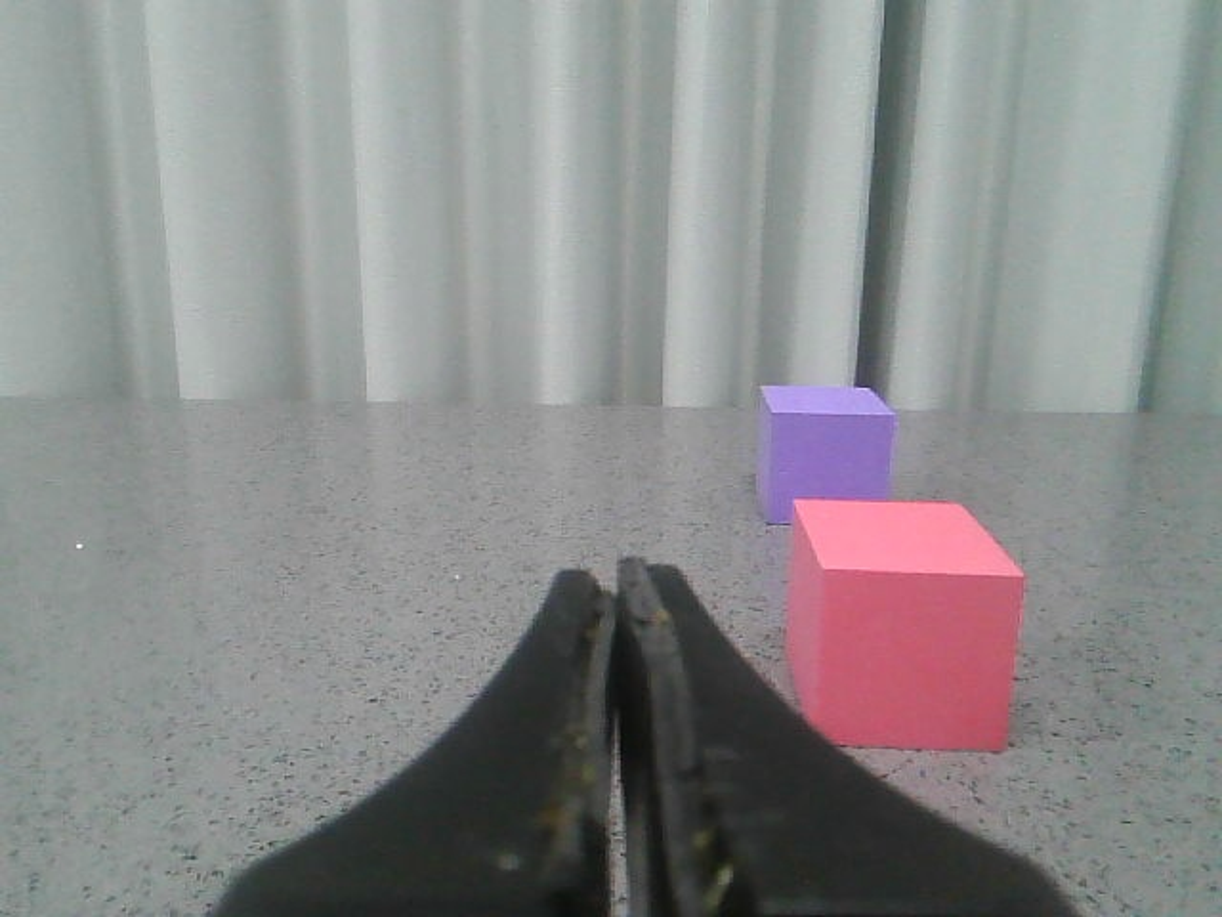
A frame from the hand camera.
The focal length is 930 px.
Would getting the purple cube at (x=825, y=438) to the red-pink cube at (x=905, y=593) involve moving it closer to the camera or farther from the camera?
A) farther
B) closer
B
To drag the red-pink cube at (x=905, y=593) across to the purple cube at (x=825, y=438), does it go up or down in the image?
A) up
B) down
A
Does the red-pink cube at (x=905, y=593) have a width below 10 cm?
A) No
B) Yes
B
